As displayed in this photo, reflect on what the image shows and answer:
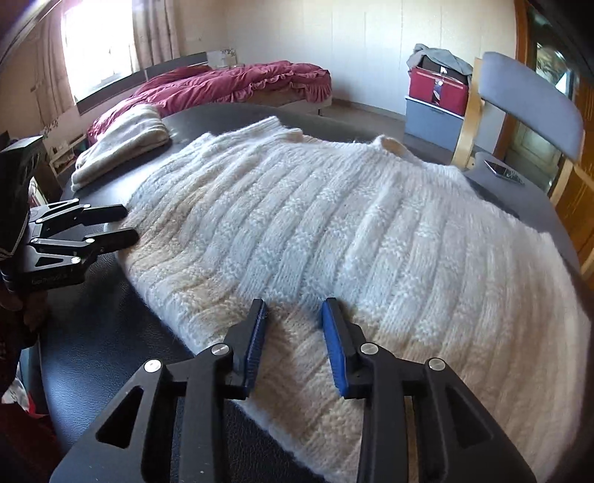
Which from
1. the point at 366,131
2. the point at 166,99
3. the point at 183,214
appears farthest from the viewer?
the point at 166,99

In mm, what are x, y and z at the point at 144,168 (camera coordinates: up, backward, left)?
(131, -301, 243)

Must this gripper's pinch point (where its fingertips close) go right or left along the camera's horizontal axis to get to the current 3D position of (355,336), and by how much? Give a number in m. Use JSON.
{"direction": "right", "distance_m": 0.024}

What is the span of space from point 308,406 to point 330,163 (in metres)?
0.168

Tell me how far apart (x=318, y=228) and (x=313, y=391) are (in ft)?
0.297

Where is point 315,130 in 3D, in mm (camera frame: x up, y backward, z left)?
(186, -325, -36)

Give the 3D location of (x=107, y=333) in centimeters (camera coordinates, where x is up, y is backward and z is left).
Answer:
(-6.9, -13.1, 15.2)

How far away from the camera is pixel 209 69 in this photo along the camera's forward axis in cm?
194.0

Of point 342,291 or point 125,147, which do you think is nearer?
point 342,291

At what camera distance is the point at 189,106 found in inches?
33.06

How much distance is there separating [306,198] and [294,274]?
5.4 cm

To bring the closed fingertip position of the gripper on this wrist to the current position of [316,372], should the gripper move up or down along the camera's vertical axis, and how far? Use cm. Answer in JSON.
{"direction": "down", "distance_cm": 2.4}

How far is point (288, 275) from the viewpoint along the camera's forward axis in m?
0.128

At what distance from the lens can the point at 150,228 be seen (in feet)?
0.579

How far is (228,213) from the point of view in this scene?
15.8cm

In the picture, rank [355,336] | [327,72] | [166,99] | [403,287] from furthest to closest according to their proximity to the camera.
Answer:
[327,72], [166,99], [403,287], [355,336]

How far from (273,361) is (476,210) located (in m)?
0.185

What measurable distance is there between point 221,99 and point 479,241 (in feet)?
4.003

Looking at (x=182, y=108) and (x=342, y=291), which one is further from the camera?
(x=182, y=108)

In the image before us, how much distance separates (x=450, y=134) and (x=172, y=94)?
76.76 inches

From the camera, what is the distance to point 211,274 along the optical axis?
0.463 ft

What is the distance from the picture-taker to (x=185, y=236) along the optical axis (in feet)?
0.530

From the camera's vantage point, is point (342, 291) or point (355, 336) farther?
point (342, 291)

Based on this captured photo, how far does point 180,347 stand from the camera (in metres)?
0.128

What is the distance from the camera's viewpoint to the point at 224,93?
93.9 cm

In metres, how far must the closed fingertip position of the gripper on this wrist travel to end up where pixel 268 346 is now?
0.027

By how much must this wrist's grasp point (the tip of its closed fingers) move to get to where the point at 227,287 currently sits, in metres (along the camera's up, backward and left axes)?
(0.012, -0.005, 0.041)
